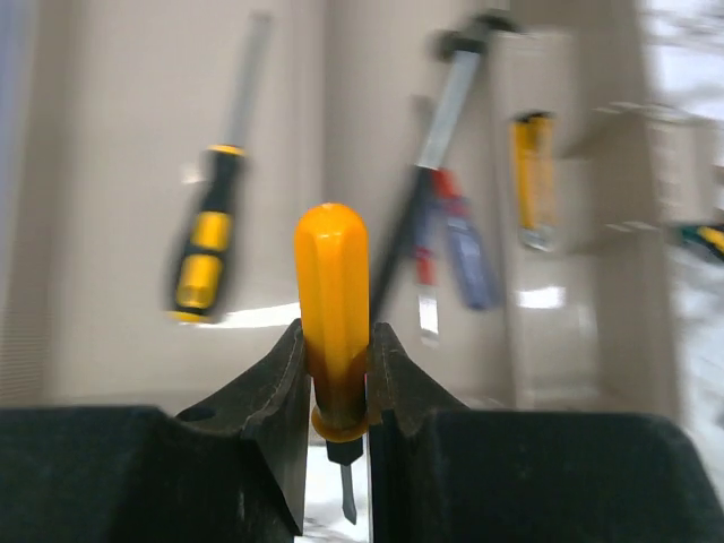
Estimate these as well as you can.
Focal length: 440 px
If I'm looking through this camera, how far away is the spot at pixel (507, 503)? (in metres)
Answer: approx. 0.03 m
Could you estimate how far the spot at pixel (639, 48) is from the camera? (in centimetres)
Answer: approx. 36 cm
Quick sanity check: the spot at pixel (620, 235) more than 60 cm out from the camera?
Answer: no
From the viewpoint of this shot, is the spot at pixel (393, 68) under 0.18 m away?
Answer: no
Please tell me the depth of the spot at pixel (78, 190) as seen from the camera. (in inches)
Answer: approx. 11 in
